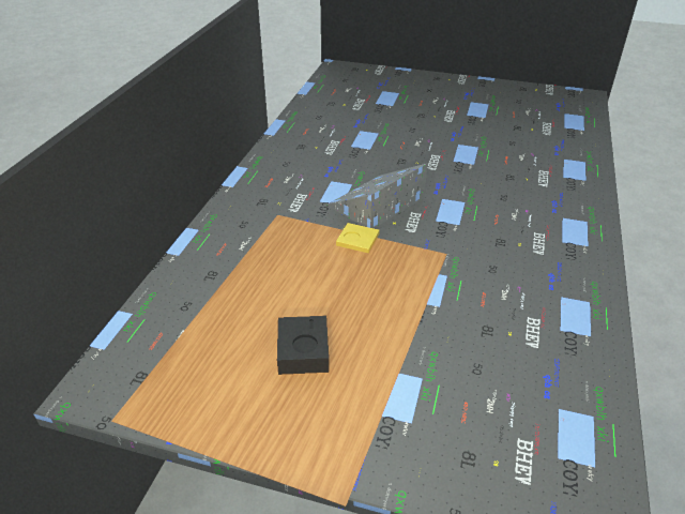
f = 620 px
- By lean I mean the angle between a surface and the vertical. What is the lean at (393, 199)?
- 0°
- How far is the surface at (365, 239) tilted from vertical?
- 90°
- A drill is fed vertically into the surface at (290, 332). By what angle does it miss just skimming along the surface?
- 89°
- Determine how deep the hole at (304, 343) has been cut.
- 0.006 m
